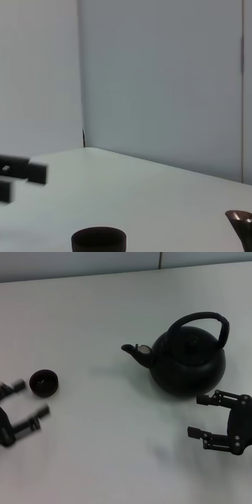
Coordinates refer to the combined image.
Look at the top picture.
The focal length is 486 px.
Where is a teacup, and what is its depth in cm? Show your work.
Location: (100, 246)
Endpoints: (72, 249), (126, 249)
Apparent span = 126 - 72 = 54 px
Actual span: about 4.9 cm
Depth = focal length * actual span / apparent span = 486 * 4.9 / 54 = 44.1 cm
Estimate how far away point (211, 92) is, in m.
0.72
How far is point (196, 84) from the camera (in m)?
0.74
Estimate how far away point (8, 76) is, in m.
0.91
